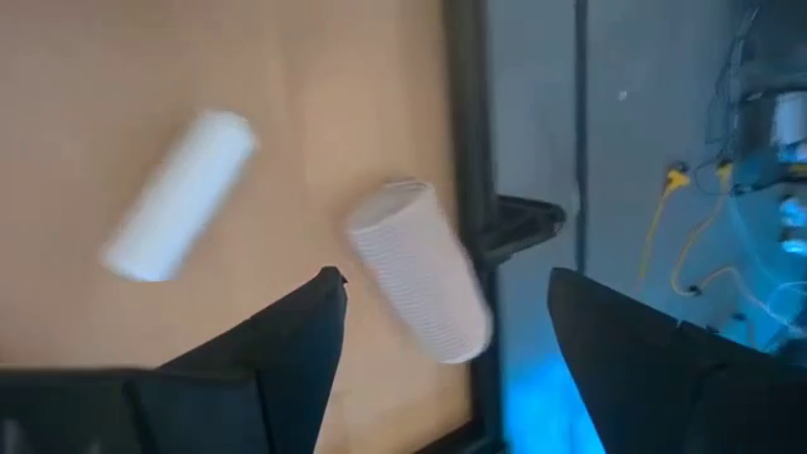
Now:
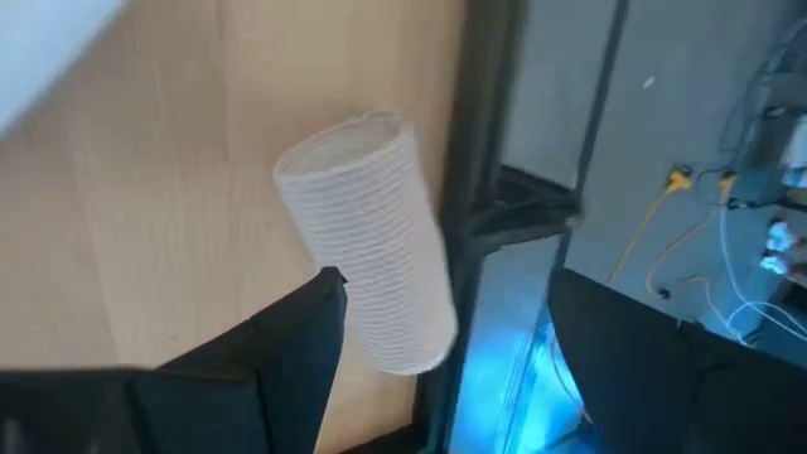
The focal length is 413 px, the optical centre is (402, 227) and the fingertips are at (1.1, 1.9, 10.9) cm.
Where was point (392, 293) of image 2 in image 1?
[439, 302]
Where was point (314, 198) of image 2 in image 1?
[374, 243]
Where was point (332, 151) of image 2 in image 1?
[380, 210]
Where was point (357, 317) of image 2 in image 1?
[415, 326]
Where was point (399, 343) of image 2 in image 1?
[446, 341]
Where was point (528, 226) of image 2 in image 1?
[526, 237]
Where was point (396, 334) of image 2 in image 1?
[443, 334]
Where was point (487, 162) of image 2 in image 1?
[486, 196]
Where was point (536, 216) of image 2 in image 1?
[532, 228]
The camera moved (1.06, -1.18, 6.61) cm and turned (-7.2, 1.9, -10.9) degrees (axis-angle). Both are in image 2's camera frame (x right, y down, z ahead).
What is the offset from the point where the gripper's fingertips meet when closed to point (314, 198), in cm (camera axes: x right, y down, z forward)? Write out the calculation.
Match in image 1: (374, 243)
Lens distortion: small
Corrected for the turn = (374, 243) rotated by (7.2, -1.9, 10.9) degrees = (363, 184)
Shift in x = 363 - 314 = 49 px
Pixels from centre = 363 - 402 = -39 px
Depth = (focal length · move right - pixels from centre · move ahead) / shift = (413 · 1.06 - (-39) · 6.61) / 49 = (437.78 - (-257.79)) / 49 = 695.57 / 49 = 14.2 cm
Right of the camera = (x - centre x) · depth / focal length = (314 - 402) · 14.2 / 413 = -3.0 cm
Down from the camera = (y - centre y) · depth / focal length = (198 - 227) · 14.2 / 413 = -1.0 cm
Offset = (right, down, depth) - fingertips = (-3.0, -1.0, 14.2) - (1.1, 1.9, 10.9) = (-4.1, -2.9, 3.3) cm
Between the fingers? no
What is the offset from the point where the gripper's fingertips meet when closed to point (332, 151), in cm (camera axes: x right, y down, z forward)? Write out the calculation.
Match in image 1: (380, 210)
Lens distortion: small
Corrected for the turn = (380, 210) rotated by (7.2, -1.9, 10.9) degrees = (375, 152)
Shift in x = 375 - 332 = 43 px
Pixels from centre = 375 - 402 = -27 px
Depth = (focal length · move right - pixels from centre · move ahead) / shift = (413 · 1.06 - (-27) · 6.61) / 43 = (437.78 - (-178.47)) / 43 = 616.25 / 43 = 14.3 cm
Right of the camera = (x - centre x) · depth / focal length = (332 - 402) · 14.3 / 413 = -2.4 cm
Down from the camera = (y - centre y) · depth / focal length = (151 - 227) · 14.3 / 413 = -2.6 cm
Offset = (right, down, depth) - fingertips = (-2.4, -2.6, 14.3) - (1.1, 1.9, 10.9) = (-3.5, -4.5, 3.4) cm
Between the fingers? no
